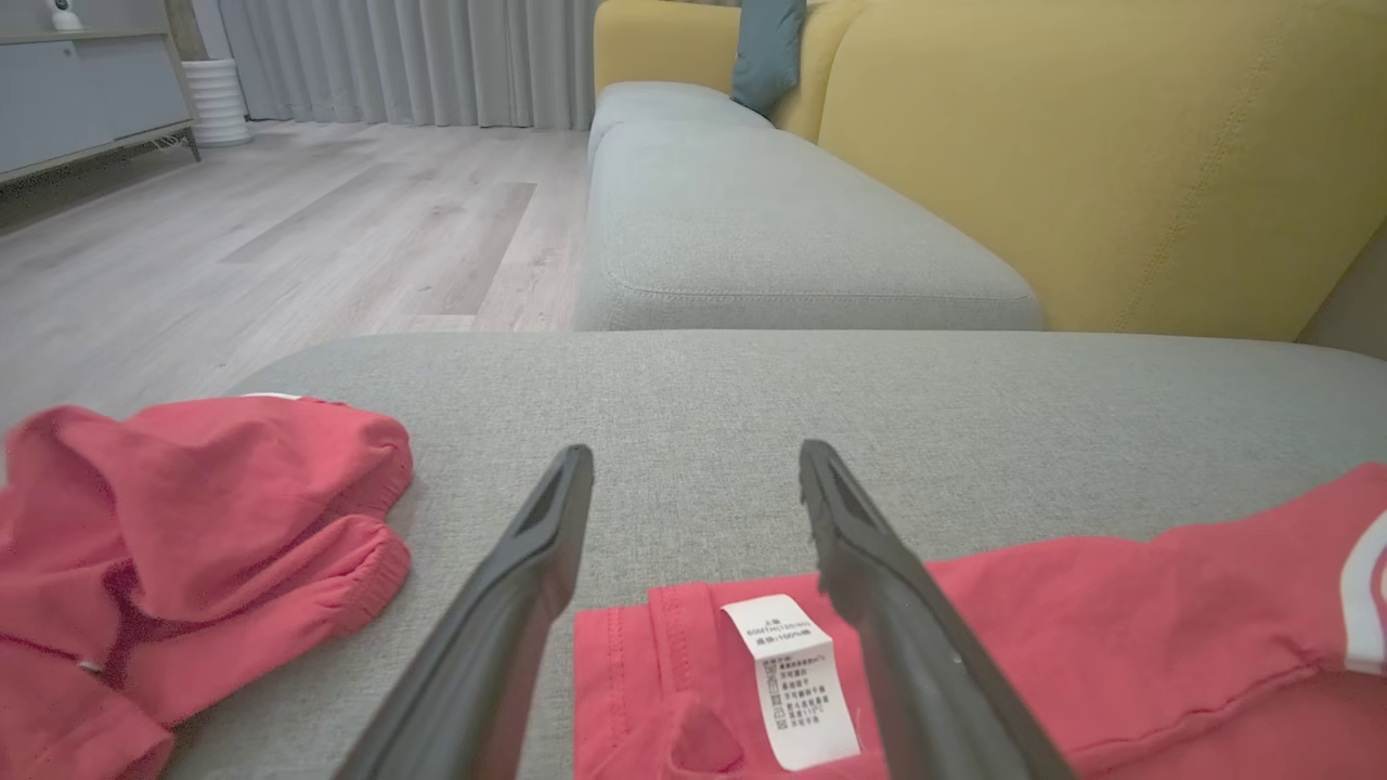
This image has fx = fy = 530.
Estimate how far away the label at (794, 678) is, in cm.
16.4
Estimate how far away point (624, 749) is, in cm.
15.4
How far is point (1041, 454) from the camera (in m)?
0.285
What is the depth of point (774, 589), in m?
0.196
